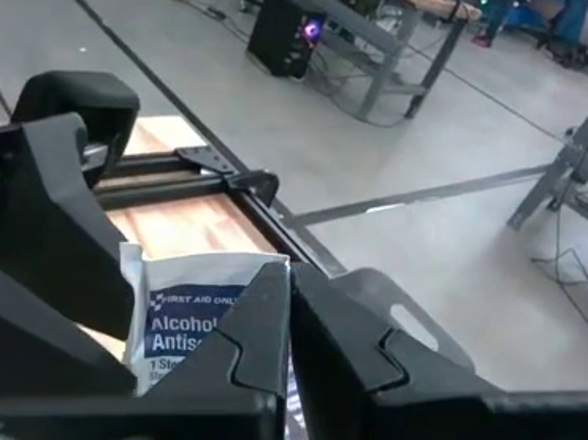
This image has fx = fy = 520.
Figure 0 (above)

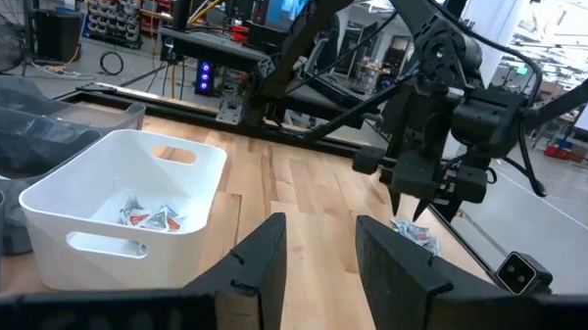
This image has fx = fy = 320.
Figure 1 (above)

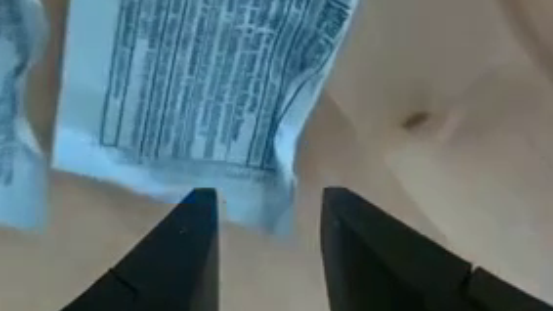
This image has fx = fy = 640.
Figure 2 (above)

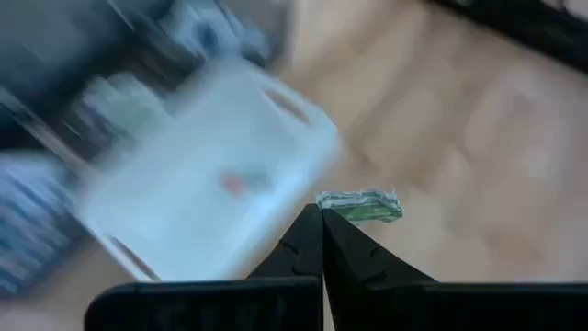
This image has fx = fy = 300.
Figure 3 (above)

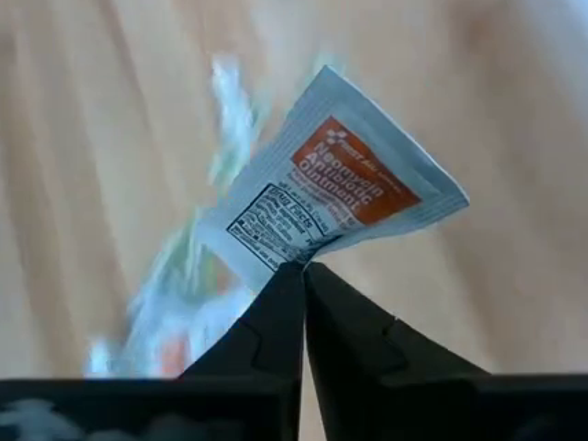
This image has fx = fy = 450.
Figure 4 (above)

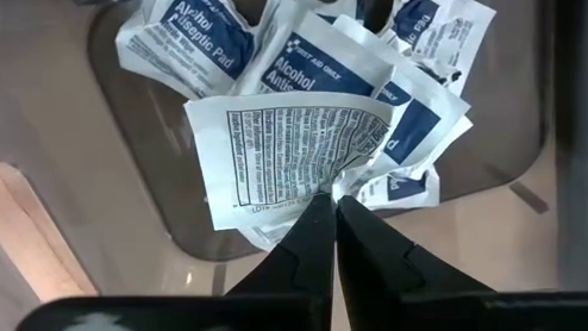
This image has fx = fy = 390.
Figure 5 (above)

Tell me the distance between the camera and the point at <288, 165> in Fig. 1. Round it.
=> About 2 feet.
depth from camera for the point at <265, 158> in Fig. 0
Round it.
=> 8 feet.
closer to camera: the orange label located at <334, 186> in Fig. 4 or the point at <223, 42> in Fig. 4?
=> The orange label located at <334, 186> in Fig. 4, I think.
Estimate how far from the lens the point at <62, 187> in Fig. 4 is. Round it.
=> Its depth is about 1 foot.
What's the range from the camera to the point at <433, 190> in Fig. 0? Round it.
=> Roughly 10 feet.
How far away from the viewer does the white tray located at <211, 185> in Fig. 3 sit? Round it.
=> Its depth is about 1 foot.
